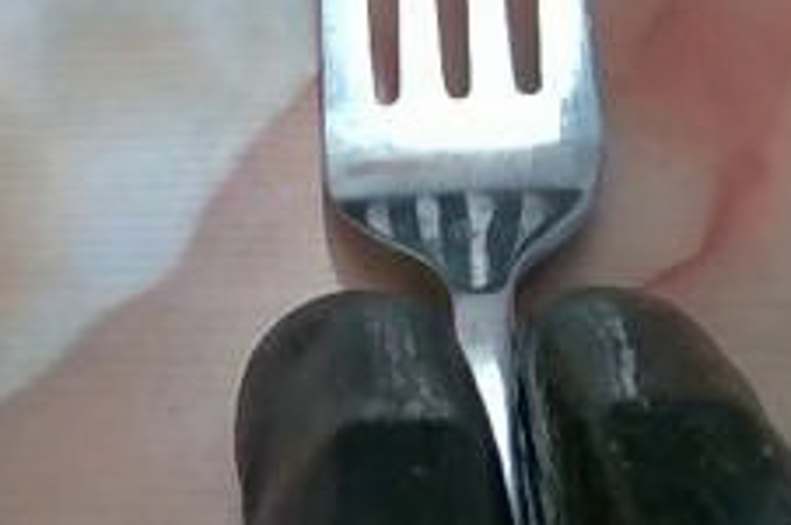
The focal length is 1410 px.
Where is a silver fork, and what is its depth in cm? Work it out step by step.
Location: (477, 183)
Opposite edges: (322, 111), (595, 107)
Span in the image = √((595 - 322)² + (111 - 107)²) = 273 px
Actual span ≈ 2.1 cm
Depth = focal length × actual span / span in the image = 1410 × 2.1 / 273 = 10.8 cm
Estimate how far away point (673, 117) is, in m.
0.129
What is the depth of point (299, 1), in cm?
13.8
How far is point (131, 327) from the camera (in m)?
0.116
